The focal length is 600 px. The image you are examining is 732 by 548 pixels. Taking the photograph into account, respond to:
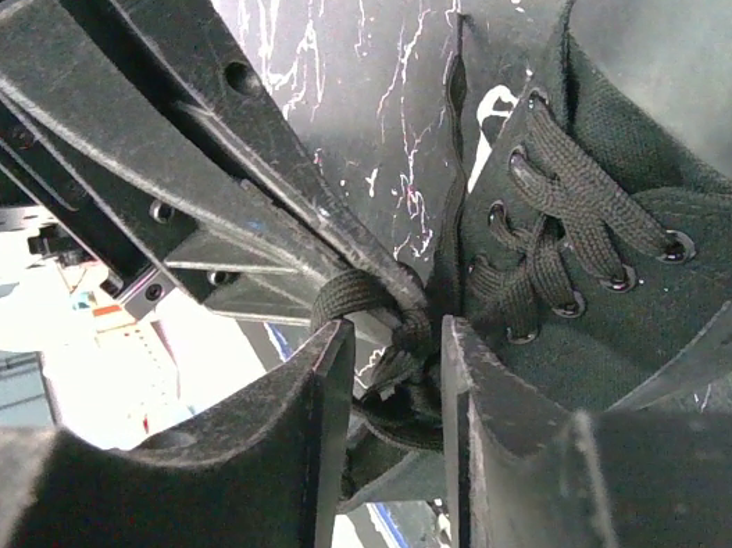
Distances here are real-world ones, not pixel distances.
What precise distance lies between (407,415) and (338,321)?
42 mm

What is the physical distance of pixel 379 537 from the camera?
1.293 feet

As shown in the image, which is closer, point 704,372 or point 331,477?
point 331,477

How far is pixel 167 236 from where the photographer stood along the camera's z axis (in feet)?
0.595

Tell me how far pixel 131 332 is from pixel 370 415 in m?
0.829

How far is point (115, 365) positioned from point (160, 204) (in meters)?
0.811

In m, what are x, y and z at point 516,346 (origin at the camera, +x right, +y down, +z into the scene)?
(0.041, 0.020, 0.160)

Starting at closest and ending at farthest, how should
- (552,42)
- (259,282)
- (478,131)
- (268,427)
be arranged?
(268,427) → (552,42) → (259,282) → (478,131)

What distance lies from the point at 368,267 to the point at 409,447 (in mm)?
52

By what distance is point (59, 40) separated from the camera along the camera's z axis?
0.452 feet

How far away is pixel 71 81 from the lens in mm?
140

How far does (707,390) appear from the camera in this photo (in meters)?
0.164

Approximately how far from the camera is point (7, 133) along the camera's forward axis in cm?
15.1

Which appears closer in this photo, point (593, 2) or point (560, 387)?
point (593, 2)

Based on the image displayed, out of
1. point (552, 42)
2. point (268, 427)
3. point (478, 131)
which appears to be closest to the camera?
point (268, 427)

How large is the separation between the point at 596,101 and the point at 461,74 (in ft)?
0.366

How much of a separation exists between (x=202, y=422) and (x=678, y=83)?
10.0cm

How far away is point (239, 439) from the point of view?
7.5 centimetres

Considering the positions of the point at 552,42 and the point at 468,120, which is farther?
the point at 468,120

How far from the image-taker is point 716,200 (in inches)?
4.23

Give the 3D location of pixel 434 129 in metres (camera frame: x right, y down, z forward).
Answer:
(0.029, -0.060, 0.248)

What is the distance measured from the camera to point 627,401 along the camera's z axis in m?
0.154

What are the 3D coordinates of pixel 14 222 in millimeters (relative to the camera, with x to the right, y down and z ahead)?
(-157, -23, 284)
